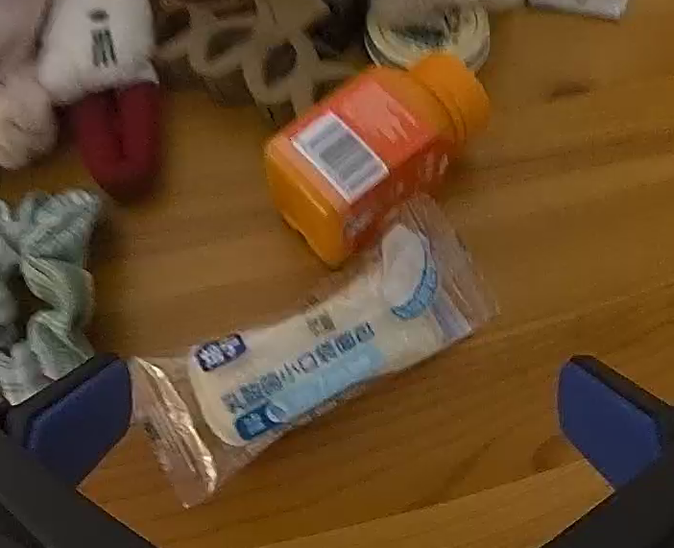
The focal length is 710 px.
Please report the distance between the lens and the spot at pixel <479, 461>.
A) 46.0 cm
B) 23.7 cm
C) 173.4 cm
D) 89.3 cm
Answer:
B)
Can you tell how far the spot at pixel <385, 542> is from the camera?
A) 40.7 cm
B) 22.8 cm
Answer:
B)
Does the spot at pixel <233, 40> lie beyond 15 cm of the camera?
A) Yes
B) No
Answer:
A)
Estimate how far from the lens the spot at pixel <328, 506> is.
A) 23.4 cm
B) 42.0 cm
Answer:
A)
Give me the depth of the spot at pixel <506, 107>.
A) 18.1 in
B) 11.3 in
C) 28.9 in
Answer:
B)
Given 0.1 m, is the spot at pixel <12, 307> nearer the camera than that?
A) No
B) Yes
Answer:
A)
